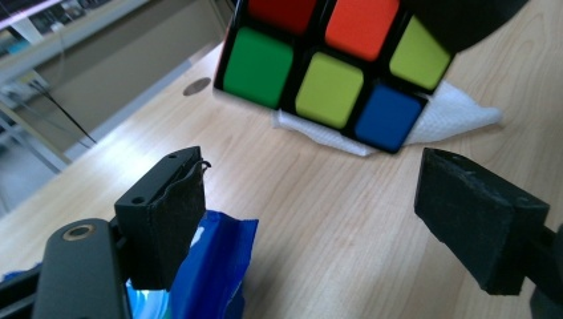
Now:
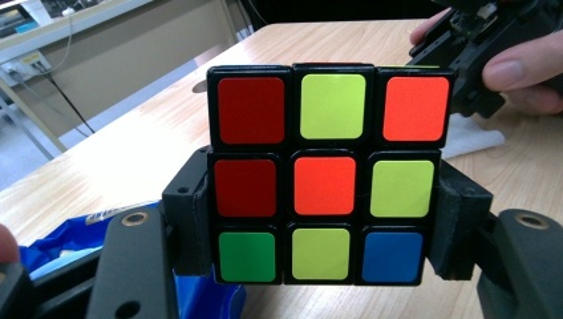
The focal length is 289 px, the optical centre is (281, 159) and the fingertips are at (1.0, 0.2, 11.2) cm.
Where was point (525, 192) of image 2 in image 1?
[526, 167]
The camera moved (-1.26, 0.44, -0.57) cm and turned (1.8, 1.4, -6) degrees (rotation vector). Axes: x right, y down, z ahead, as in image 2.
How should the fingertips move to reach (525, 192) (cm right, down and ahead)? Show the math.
In image 1: (526, 167)
Lens distortion: small
Corrected for the turn = (526, 167) rotated by (-1.8, -1.4, 6) degrees = (512, 201)
Disparity in x = 512 - 525 = -13 px
Pixels from centre = 512 - 281 = 231 px
Depth = (focal length * move right - pixels from centre * move ahead) / disparity = (289 * (-1.26) - 231 * (-0.57)) / (-13) = (-364.14 - (-131.67)) / (-13) = -232.47 / (-13) = 17.9 cm
Right of the camera ~ 15.3 cm
Down from the camera ~ 2.0 cm
Offset = (right, down, depth) - fingertips = (15.3, 2.0, 17.9) - (1.0, 0.2, 11.2) = (14.3, 1.8, 6.7) cm
Between the fingers? no
